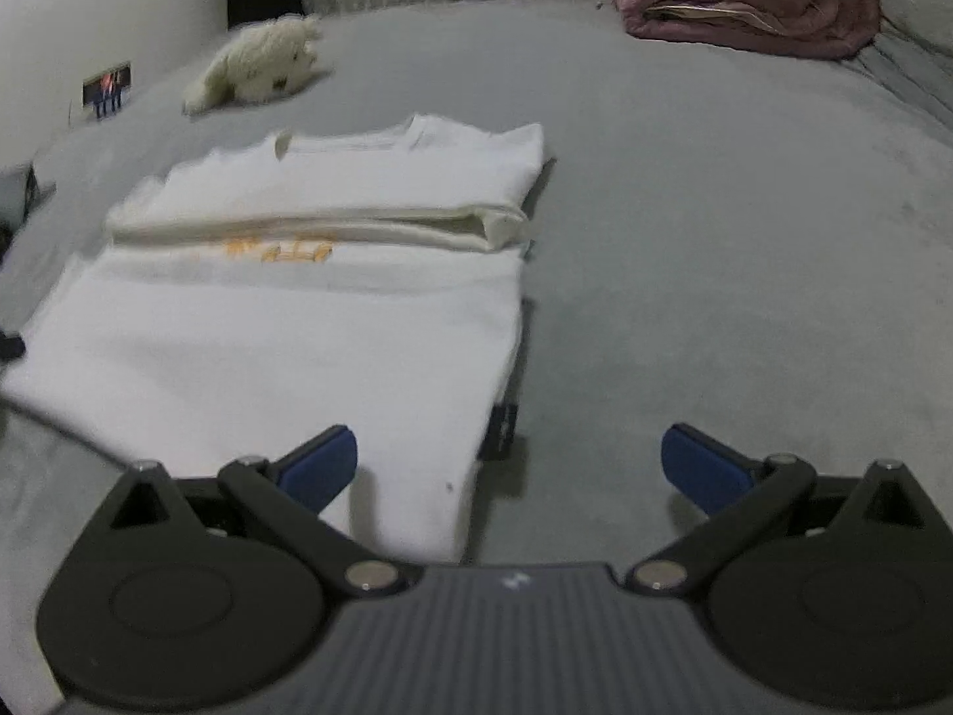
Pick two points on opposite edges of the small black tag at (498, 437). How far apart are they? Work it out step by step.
Actual size ≈ 2.2 cm
Opposite edges: (491, 460), (509, 404)
Size in the image = √((509 − 491)² + (460 − 404)²) = 59 px
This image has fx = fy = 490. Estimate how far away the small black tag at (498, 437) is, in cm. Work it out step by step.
Depth = focal length × actual size ÷ size in the image = 490 × 2.2 ÷ 59 = 18.3 cm
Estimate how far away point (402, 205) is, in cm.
27.8
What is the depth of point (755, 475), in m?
0.088
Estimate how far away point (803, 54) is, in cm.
70.8
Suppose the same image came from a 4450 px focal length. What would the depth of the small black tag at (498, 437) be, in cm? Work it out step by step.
Depth = focal length × actual size ÷ size in the image = 4450 × 2.2 ÷ 59 = 165.9 cm
